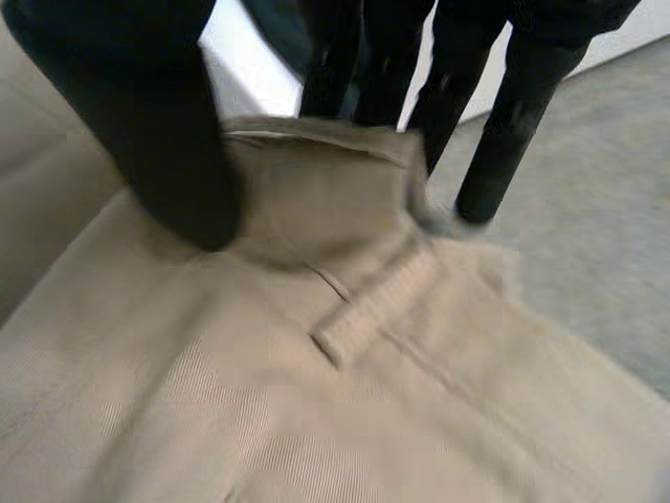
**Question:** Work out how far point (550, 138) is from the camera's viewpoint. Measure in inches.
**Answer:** 29.6in

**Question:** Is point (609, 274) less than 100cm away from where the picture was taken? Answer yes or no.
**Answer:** yes

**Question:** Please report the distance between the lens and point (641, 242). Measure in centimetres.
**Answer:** 60.0cm

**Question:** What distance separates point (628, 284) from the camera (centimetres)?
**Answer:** 58.3cm

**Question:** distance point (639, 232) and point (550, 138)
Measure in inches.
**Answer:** 9.2in

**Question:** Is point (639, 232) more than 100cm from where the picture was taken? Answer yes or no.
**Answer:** no

